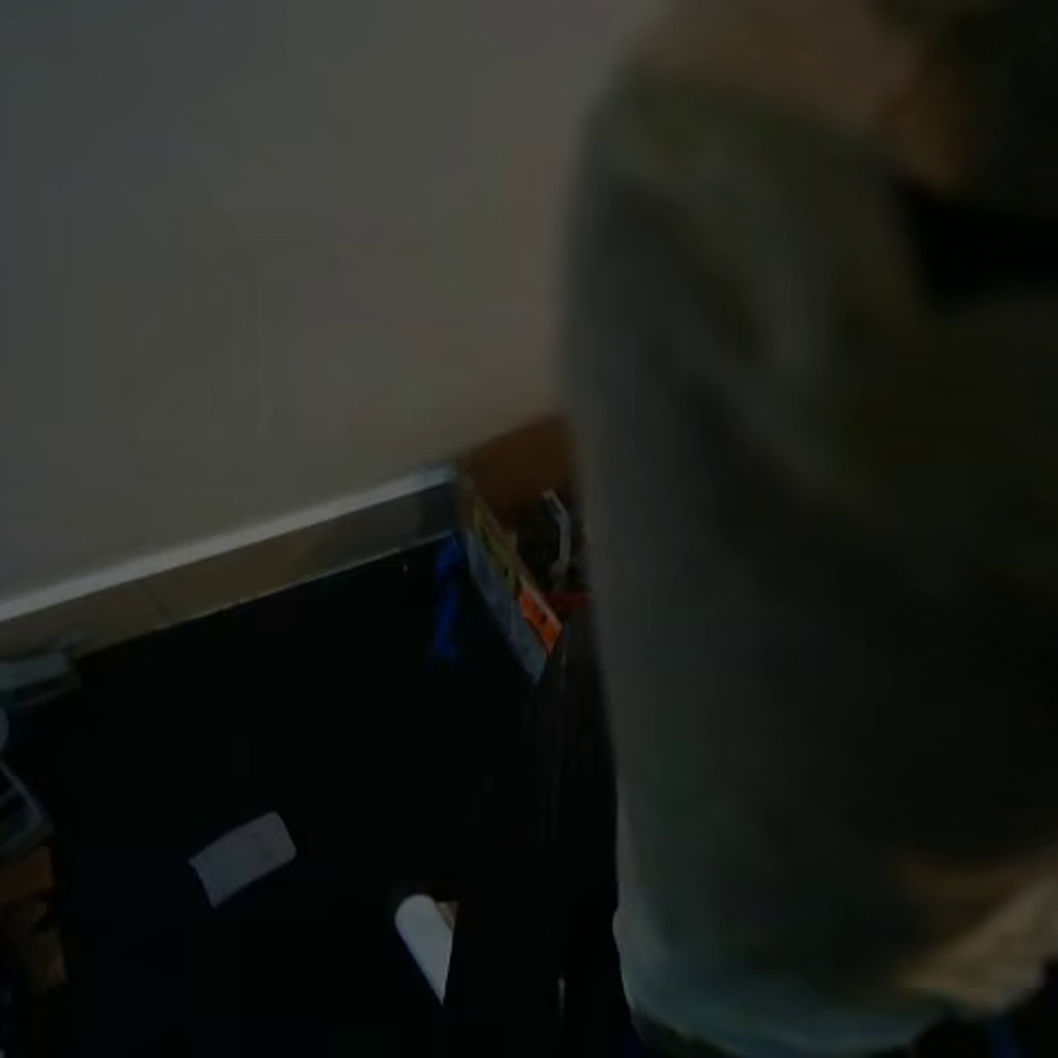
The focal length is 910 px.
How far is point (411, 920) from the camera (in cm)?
65.7
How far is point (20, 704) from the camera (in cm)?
70.5
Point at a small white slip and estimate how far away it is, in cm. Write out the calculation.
Position in the image: (243, 856)
Edges: (228, 832), (257, 881)
Size in pixels = √((257 - 228)² + (881 - 832)²) = 57 px
True size ≈ 4.5 cm
Depth = focal length · true size / size in pixels = 910 · 4.5 / 57 = 71.8 cm
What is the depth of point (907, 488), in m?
0.06
